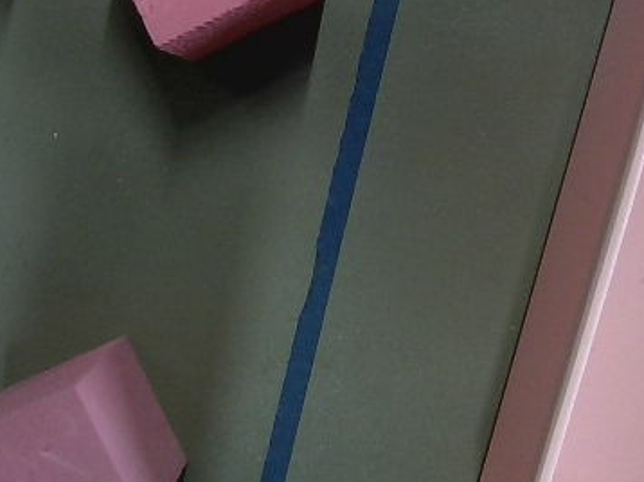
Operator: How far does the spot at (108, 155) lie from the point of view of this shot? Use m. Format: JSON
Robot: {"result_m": 0.341}
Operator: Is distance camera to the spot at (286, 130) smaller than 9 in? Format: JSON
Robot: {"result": false}
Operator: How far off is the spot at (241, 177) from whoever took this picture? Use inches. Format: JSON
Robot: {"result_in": 13.3}
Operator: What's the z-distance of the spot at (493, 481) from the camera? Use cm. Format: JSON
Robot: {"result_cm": 32.0}
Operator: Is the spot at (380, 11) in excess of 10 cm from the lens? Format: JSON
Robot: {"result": true}
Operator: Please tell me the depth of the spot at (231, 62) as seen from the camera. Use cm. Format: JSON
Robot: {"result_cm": 33.2}
